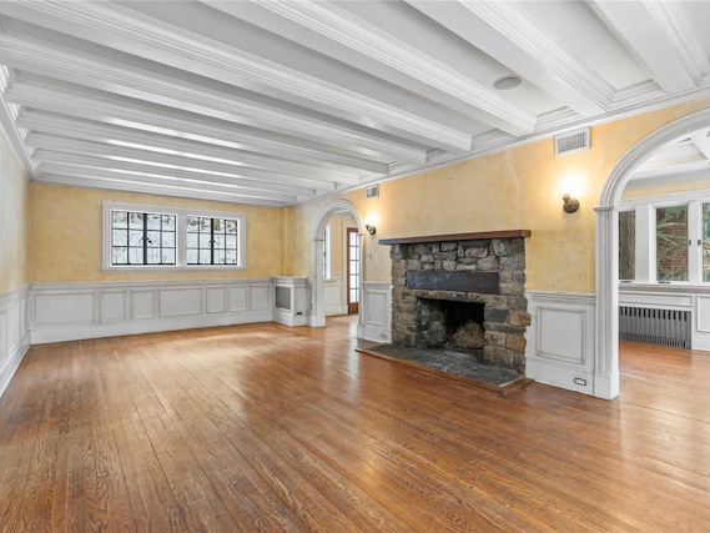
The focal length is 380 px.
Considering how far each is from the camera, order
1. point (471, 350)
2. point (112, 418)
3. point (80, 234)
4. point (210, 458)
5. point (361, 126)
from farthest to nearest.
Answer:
1. point (80, 234)
2. point (471, 350)
3. point (361, 126)
4. point (112, 418)
5. point (210, 458)

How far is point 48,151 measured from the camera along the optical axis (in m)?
4.81

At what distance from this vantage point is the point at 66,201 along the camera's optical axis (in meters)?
6.33

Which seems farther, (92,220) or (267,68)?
(92,220)

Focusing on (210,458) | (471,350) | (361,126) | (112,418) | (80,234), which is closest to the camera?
(210,458)

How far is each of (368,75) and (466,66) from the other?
77 cm

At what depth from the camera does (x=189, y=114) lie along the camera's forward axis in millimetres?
3705

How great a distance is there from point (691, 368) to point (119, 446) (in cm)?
586

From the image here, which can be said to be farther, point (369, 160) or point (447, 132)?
point (369, 160)

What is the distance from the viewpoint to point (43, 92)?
10.2 ft

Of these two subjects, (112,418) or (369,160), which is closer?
(112,418)

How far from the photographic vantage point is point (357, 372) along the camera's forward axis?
4353mm

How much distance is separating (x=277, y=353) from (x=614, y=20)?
4870 millimetres

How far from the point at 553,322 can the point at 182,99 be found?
402 centimetres

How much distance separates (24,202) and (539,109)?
682 cm

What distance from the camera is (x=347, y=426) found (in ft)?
9.61

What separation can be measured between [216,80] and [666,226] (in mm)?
6601

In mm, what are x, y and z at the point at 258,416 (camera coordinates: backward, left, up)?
(-3145, 790, -1238)

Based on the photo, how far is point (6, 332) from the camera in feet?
13.8

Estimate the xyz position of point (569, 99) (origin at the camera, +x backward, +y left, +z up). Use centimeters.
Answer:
(-317, -184, 143)

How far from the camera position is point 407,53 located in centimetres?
263

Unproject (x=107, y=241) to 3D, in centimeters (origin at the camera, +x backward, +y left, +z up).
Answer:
(-668, 427, 43)

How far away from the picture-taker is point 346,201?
6.64m
